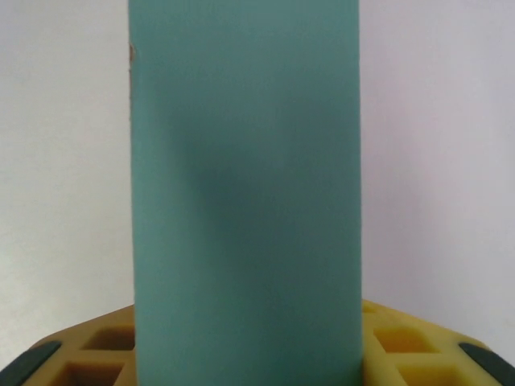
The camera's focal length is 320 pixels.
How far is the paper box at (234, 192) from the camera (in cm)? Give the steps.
True size ≈ 4.1 cm
Endpoints: (132, 194), (360, 191)
Apparent size = √((360 - 132)² + (194 - 191)²) = 228 px
Distance from the camera = focal length · true size / apparent size = 320 · 4.1 / 228 = 5.8 cm
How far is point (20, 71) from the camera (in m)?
0.13
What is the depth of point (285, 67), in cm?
5.6
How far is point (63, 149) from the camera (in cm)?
13.5
